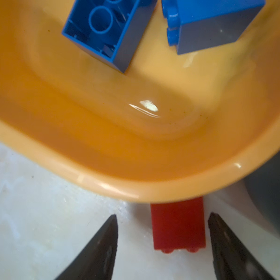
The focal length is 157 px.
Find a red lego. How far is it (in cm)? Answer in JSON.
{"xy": [178, 224], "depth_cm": 9.3}
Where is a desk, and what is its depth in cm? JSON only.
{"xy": [9, 218], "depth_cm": 11.7}
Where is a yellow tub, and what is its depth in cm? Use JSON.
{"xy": [155, 191], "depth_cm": 4.2}
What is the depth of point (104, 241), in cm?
7.3
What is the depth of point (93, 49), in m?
0.082
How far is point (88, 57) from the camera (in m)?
0.106
